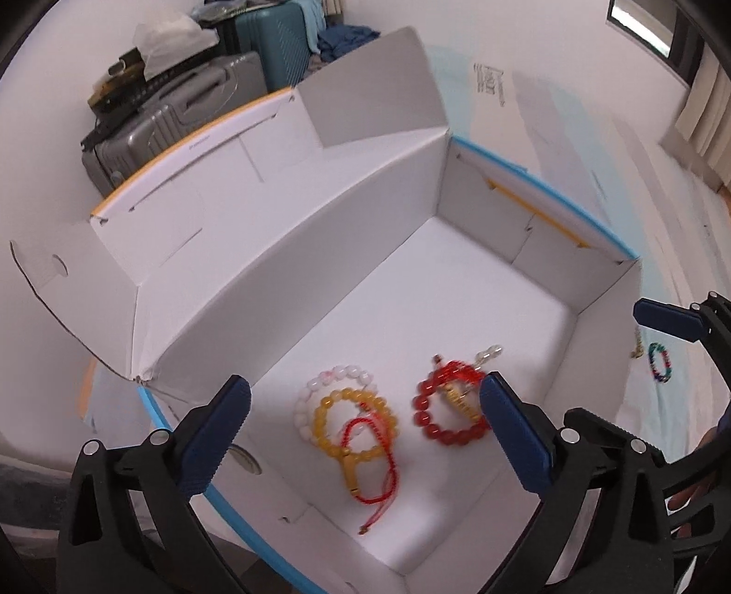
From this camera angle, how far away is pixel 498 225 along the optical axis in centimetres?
28.2

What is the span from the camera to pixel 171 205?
28.4 cm

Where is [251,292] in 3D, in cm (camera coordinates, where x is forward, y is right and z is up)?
(17.5, -7.4, 0.3)

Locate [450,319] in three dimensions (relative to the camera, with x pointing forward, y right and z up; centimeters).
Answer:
(27.3, 8.4, -2.2)

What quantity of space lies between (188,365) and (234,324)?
0.144 ft

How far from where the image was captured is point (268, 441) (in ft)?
0.71

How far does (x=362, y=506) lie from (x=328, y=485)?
1.34 inches

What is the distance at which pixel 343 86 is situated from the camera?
11.33 inches

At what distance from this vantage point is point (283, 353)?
9.94 inches

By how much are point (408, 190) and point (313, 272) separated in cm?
12.2

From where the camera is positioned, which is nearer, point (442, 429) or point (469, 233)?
point (442, 429)

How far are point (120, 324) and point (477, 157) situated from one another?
1.128ft

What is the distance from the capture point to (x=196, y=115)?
15.98 inches

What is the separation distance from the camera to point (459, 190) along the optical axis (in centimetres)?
28.9

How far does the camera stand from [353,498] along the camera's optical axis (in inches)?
7.56

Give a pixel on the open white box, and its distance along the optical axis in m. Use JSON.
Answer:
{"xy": [319, 255], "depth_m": 0.212}

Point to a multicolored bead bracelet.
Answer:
(659, 363)

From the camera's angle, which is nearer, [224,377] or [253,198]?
[224,377]

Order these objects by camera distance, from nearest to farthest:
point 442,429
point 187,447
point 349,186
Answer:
point 187,447, point 349,186, point 442,429
